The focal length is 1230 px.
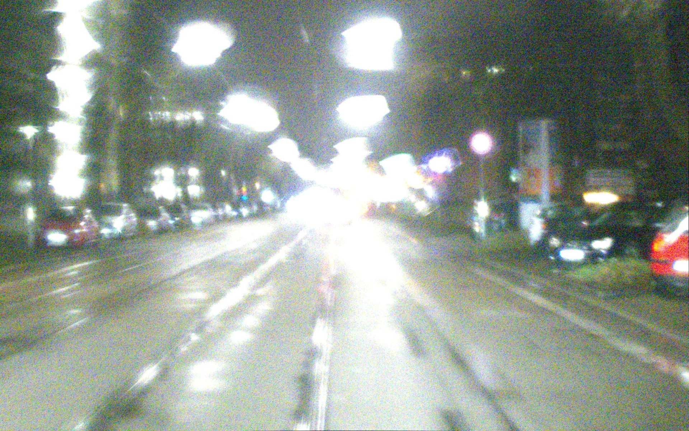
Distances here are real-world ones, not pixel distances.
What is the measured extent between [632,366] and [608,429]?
320 centimetres

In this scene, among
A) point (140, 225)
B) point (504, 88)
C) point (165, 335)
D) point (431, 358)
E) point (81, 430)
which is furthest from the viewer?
point (140, 225)

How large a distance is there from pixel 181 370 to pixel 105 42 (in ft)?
125

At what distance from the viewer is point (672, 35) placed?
23.7 meters

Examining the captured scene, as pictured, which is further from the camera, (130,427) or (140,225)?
(140,225)

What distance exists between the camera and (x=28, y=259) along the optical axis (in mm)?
33207

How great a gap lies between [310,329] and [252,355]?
83.8 inches

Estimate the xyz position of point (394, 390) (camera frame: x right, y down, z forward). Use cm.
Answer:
(42, 143, 987)

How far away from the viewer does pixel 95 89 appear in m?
44.5

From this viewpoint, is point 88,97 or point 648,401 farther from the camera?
point 88,97

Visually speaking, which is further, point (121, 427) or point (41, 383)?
point (41, 383)

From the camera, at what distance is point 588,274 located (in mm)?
21127

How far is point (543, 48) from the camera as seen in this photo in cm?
3800

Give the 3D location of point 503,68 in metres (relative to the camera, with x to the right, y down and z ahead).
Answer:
(4.78, -4.20, 36.35)

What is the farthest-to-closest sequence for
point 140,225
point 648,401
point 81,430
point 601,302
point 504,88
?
point 140,225 → point 504,88 → point 601,302 → point 648,401 → point 81,430

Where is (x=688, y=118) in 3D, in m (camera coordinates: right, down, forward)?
(6.67, -1.77, 23.65)

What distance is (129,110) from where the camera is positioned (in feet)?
155

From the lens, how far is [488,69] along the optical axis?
3649 centimetres

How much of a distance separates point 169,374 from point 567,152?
30051 mm

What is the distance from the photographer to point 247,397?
9406 mm

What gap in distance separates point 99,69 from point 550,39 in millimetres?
19206

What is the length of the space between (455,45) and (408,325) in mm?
22599

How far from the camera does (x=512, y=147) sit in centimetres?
3659
